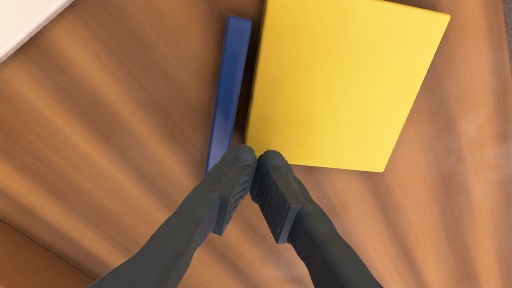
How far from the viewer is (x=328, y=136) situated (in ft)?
0.508

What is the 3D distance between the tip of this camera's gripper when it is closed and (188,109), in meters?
0.055

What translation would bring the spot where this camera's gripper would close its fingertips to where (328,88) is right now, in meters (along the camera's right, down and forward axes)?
(0.044, -0.046, 0.006)

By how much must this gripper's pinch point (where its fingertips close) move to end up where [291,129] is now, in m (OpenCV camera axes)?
(0.024, -0.023, 0.015)

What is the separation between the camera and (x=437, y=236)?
22.4 centimetres

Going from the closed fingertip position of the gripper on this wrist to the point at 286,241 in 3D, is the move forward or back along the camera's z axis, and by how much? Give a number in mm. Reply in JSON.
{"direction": "back", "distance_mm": 29}

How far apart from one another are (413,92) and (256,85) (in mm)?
95

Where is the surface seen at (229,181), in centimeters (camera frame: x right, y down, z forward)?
(-1.1, 1.5, 10.1)

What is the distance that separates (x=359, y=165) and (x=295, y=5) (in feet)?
0.353

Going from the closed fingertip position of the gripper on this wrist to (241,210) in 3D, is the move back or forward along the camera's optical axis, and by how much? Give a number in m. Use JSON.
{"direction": "forward", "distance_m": 0.054}

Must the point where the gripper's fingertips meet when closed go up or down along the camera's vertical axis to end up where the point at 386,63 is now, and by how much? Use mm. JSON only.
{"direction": "up", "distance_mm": 59}

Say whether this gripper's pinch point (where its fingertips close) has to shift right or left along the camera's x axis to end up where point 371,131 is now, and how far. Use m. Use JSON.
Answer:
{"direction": "right", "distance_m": 0.075}

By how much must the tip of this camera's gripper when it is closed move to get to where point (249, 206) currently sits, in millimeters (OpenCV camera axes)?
(-3, 34, 53)

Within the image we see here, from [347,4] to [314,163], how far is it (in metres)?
0.092

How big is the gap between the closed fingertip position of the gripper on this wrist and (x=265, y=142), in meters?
0.024

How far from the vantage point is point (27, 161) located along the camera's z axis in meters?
0.156

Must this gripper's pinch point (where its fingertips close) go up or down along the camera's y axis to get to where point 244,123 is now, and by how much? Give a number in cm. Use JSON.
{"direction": "up", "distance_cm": 2.7}

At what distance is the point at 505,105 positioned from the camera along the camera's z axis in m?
0.171

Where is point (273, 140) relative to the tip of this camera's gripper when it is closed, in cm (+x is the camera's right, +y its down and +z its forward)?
(1.3, -1.6, 1.7)

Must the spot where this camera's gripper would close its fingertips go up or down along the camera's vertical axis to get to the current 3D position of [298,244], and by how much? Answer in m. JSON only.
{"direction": "down", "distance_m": 0.026}
